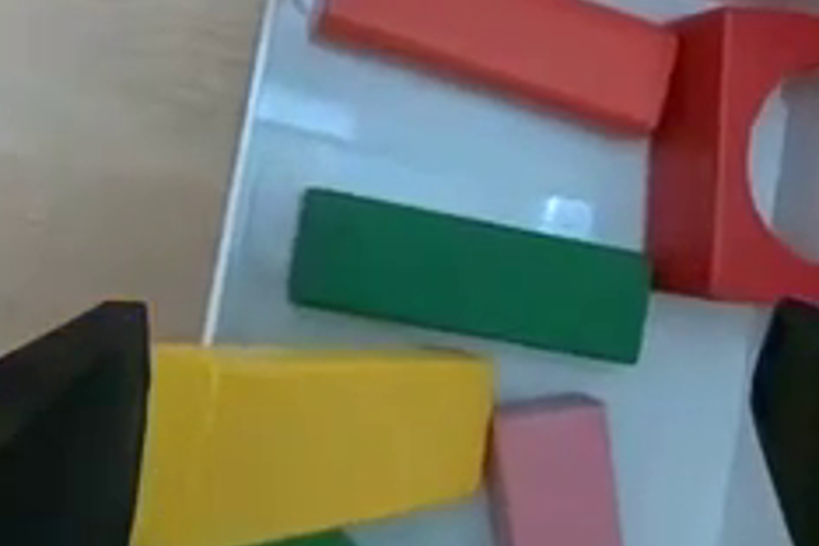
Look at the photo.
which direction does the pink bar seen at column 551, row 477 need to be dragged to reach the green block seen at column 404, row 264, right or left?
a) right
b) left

b

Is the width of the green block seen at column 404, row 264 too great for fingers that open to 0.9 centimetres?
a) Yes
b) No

a

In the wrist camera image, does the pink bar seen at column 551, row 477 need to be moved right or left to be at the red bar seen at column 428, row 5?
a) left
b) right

a

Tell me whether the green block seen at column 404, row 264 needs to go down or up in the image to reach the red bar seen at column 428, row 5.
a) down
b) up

b

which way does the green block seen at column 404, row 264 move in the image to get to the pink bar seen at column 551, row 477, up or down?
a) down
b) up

a

